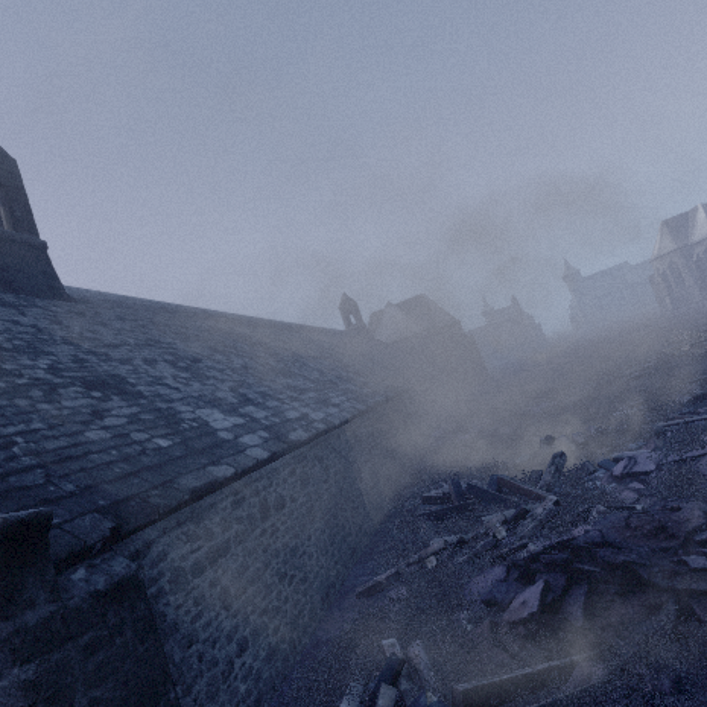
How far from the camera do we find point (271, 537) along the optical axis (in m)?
7.57

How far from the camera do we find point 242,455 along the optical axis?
7.57 metres

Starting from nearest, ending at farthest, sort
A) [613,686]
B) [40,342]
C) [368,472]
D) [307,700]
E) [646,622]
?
[613,686], [646,622], [307,700], [40,342], [368,472]

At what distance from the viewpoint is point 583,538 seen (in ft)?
20.7

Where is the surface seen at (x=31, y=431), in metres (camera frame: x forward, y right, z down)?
(5.87, -3.76, 0.92)

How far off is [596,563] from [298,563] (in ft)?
15.2

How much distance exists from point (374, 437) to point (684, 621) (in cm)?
1095

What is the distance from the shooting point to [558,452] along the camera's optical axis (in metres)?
10.5

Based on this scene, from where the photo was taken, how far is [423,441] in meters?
22.7

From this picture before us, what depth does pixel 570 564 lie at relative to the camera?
17.5 ft

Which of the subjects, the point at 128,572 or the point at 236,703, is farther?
the point at 236,703

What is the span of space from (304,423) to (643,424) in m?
8.27

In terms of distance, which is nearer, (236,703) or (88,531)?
(88,531)

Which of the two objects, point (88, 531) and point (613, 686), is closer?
point (613, 686)

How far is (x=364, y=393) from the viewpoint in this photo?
55.9ft

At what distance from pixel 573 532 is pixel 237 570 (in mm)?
4827

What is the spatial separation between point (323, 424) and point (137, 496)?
5.81m

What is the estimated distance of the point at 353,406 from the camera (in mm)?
14111

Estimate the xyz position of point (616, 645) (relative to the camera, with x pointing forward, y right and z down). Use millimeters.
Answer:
(4329, 2397, 2660)

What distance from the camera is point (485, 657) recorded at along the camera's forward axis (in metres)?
4.84

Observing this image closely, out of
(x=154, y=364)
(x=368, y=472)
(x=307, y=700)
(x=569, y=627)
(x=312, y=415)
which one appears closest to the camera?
(x=569, y=627)

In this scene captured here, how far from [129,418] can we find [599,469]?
9.18m

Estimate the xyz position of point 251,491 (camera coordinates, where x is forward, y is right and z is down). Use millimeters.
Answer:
(7504, -1537, 2121)
